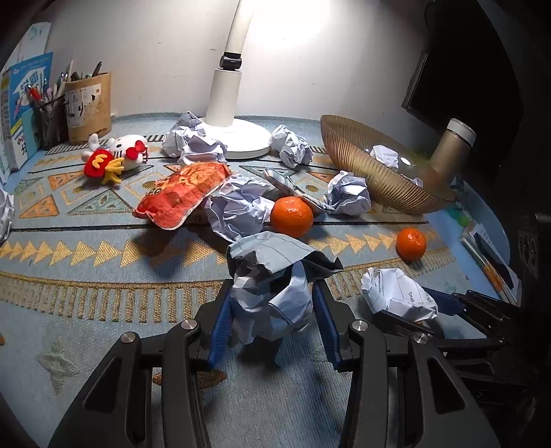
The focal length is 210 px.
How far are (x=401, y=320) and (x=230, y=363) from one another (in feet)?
0.374

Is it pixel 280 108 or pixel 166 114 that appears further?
pixel 280 108

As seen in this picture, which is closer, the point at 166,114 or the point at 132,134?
the point at 132,134

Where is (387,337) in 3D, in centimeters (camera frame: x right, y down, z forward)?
(4.9, 4.5, 7.1)

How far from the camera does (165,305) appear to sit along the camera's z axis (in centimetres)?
12.2

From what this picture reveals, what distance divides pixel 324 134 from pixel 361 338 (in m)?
0.284

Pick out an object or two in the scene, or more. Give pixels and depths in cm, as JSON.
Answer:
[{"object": "red pouch", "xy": [182, 196], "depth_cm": 13.3}, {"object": "table", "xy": [444, 220], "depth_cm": 34.8}, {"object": "gold bowl", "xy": [378, 179], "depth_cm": 22.7}, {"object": "white lamp", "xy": [227, 93], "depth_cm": 28.1}, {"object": "blue woven mat", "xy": [103, 310], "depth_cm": 10.2}, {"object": "plush toy", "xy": [114, 158], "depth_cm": 18.3}]

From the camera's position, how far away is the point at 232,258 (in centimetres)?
11.4

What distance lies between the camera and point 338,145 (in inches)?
10.02

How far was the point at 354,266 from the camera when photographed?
0.623 ft

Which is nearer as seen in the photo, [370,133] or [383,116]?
[370,133]

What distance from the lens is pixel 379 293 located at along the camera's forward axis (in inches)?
5.57

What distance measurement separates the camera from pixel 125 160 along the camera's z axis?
0.615 feet

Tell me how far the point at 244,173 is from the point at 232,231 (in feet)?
0.413

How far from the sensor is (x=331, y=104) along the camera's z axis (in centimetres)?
40.7

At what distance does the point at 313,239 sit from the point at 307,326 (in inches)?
3.53

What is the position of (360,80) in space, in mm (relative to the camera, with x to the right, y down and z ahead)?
(201, -344, 369)

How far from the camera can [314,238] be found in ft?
0.671
